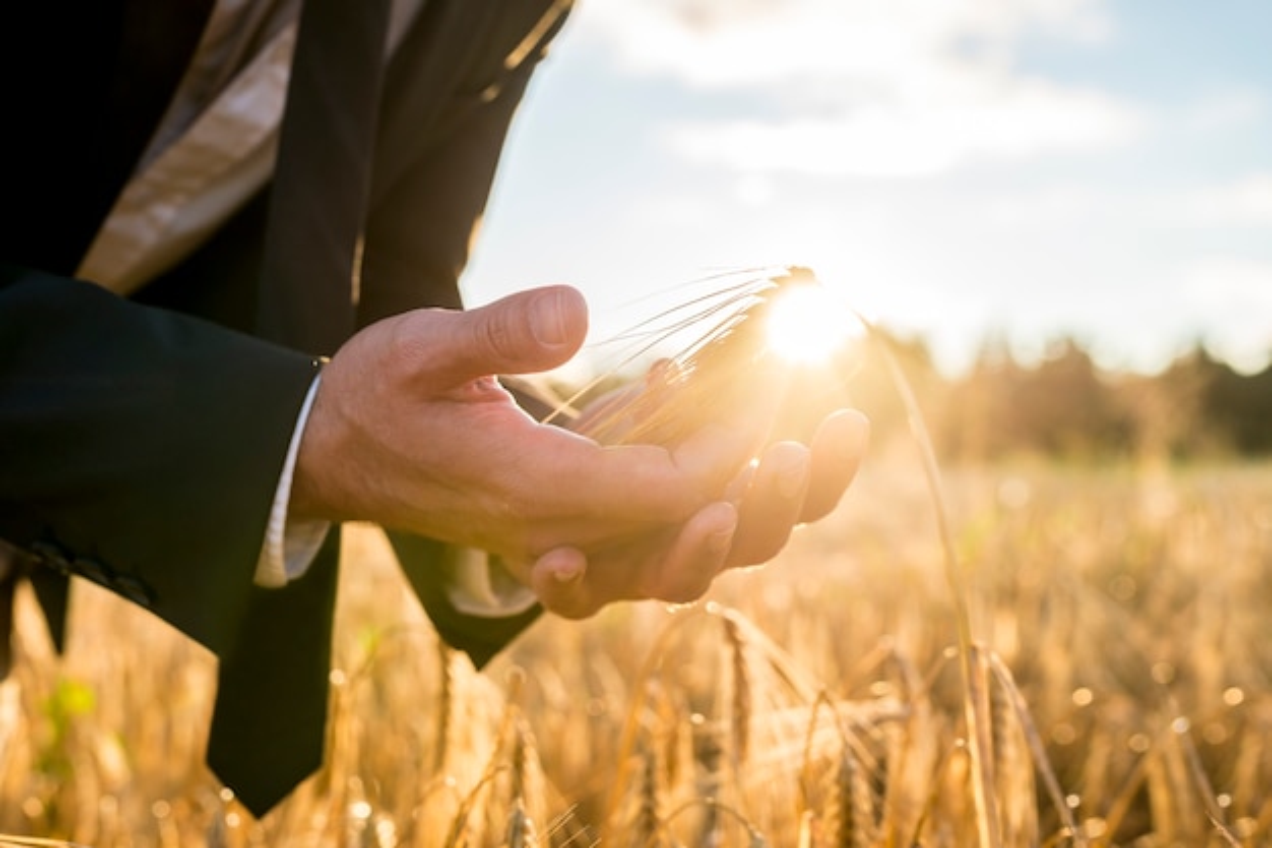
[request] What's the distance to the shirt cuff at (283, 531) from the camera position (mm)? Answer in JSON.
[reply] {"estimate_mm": 703}
